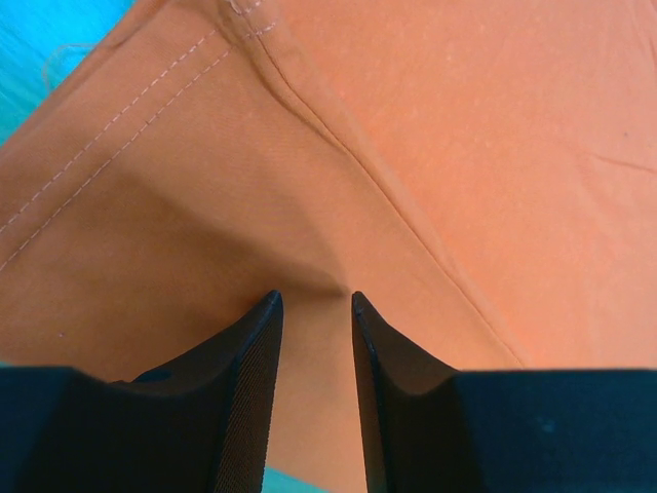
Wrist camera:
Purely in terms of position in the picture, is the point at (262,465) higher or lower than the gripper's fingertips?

lower

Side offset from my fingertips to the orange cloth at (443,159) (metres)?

right: 0.055 m

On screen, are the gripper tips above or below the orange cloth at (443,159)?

below

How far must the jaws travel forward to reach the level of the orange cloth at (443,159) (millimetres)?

60 mm

